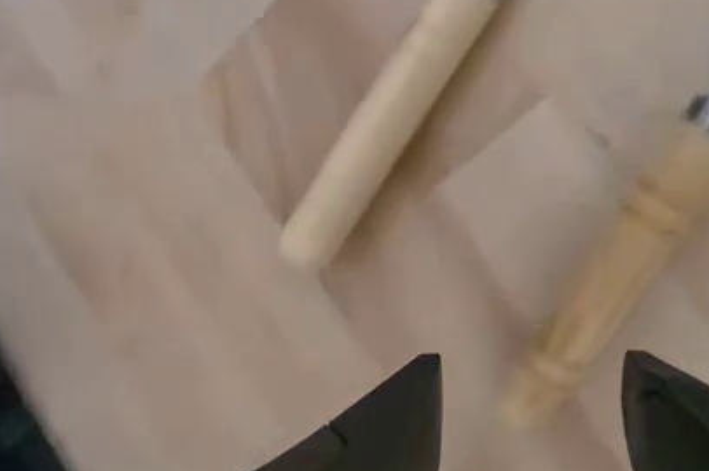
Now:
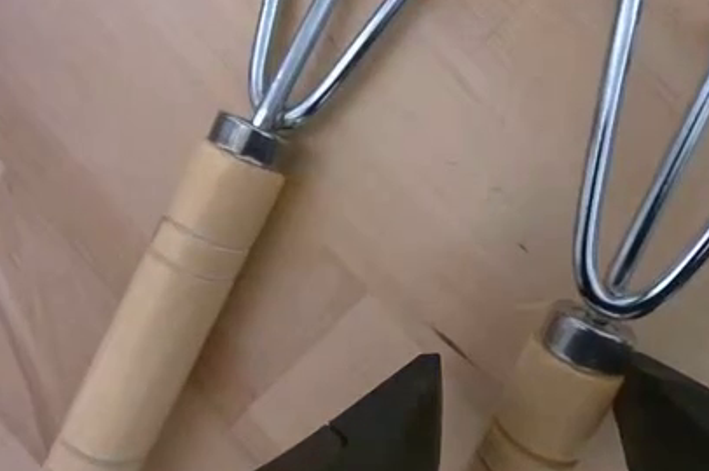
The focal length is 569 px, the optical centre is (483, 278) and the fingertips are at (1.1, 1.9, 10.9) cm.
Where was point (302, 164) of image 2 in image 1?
out of view
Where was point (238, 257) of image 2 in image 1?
[459, 55]
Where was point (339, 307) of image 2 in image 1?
[522, 108]
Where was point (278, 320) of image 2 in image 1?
[474, 116]
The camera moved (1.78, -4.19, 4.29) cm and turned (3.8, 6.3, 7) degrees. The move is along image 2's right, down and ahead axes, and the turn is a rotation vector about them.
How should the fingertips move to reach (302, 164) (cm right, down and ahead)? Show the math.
In image 1: out of view, so can't triangulate
Depth by eye: about 11.4 cm
Right of the camera = (x - centre x) * depth / focal length = (302 - 483) * 11.4 / 569 = -3.6 cm
Down from the camera = (y - centre y) * depth / focal length = (164 - 278) * 11.4 / 569 = -2.3 cm
Offset = (right, down, depth) - fingertips = (-3.6, -2.3, 11.4) - (1.1, 1.9, 10.9) = (-4.7, -4.2, 0.5) cm
Between the fingers? no
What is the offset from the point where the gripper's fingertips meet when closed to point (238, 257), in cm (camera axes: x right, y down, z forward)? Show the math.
In image 1: (459, 55)
Lens distortion: small
Without the rotation = (459, 55) rotated by (-3.8, -6.3, -7) degrees = (373, 103)
Shift in y = 103 - 257 = -154 px
Pixels from centre = 103 - 278 = -175 px
Depth = (focal length * move down - pixels from centre * move ahead) / shift = (569 * (-4.19) - (-175) * 4.29) / (-154) = (-2384.11 - (-750.75)) / (-154) = -1633.36 / (-154) = 10.6 cm
Right of the camera = (x - centre x) * depth / focal length = (238 - 483) * 10.6 / 569 = -4.6 cm
Down from the camera = (y - centre y) * depth / focal length = (257 - 278) * 10.6 / 569 = -0.4 cm
Offset = (right, down, depth) - fingertips = (-4.6, -0.4, 10.6) - (1.1, 1.9, 10.9) = (-5.7, -2.3, -0.3) cm
Between the fingers? no
